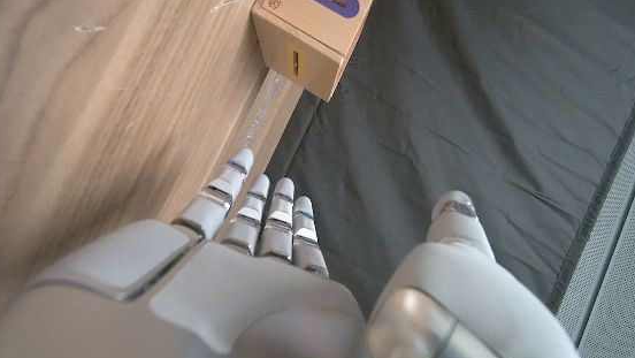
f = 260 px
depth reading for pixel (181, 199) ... 25.5 cm
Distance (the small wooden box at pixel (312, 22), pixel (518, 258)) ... 79.5 cm
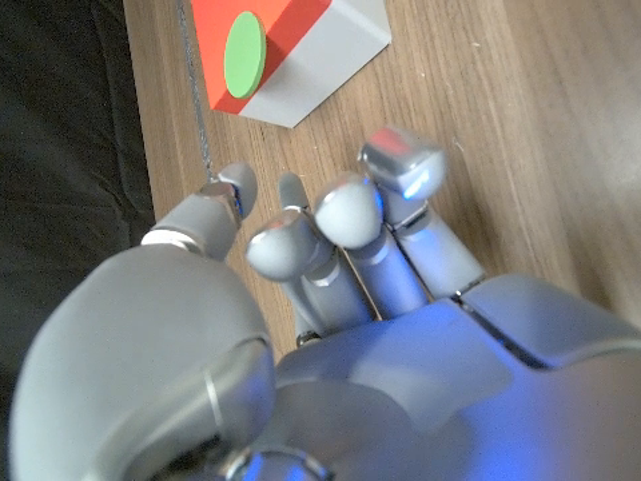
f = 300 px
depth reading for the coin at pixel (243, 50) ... 20.0 cm
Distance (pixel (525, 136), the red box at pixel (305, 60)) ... 14.8 cm
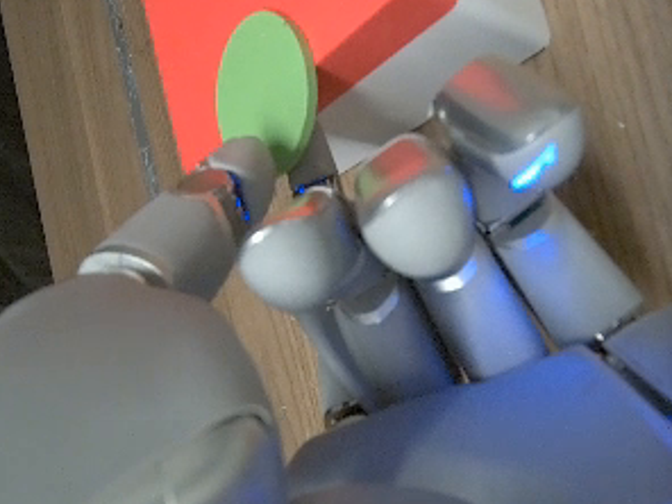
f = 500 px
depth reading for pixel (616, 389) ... 6.9 cm
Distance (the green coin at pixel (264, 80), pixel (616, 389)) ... 13.2 cm
